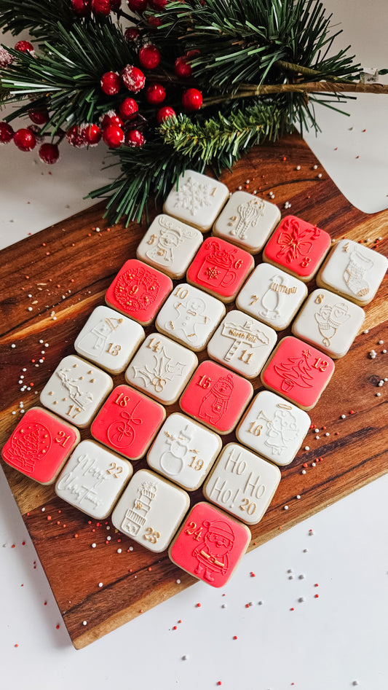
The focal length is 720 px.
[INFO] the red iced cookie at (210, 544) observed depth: 15.8 inches
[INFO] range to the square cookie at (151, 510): 16.0 inches
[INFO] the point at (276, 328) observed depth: 16.7 inches
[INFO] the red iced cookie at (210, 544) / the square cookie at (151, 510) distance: 1.5 inches
